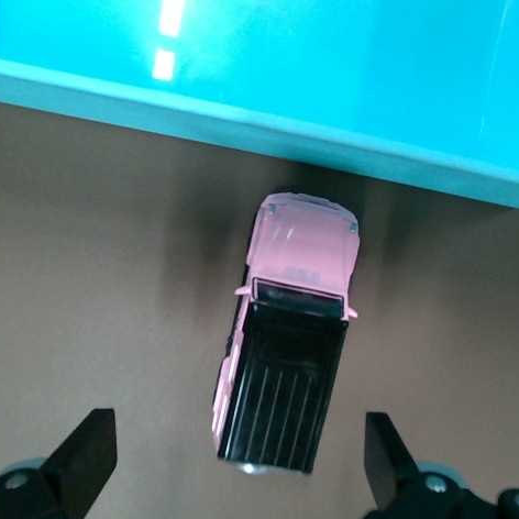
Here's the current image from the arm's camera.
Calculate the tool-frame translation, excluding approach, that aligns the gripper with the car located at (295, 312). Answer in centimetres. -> 2.1 centimetres to the right, 3.7 centimetres up
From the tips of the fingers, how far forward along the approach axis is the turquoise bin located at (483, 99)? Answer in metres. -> 0.076 metres
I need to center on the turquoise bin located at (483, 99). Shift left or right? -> Right
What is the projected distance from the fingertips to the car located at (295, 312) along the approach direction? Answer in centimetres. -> 2.2 centimetres
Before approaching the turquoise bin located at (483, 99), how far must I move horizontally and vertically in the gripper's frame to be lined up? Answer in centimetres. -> 12.4 centimetres to the right, 14.0 centimetres up
